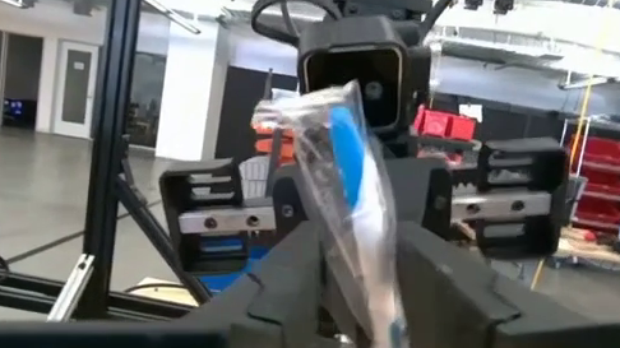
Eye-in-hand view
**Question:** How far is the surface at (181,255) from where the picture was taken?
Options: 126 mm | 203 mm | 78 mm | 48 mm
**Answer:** 203 mm

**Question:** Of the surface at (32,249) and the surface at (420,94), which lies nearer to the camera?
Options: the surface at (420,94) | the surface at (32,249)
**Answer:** the surface at (420,94)

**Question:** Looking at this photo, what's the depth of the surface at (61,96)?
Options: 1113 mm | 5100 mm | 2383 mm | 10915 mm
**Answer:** 5100 mm

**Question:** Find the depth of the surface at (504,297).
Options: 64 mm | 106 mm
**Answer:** 64 mm

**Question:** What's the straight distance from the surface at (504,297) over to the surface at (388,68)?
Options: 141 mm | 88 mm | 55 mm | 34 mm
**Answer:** 141 mm

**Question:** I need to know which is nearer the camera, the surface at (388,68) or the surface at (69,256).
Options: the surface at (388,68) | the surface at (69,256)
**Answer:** the surface at (388,68)

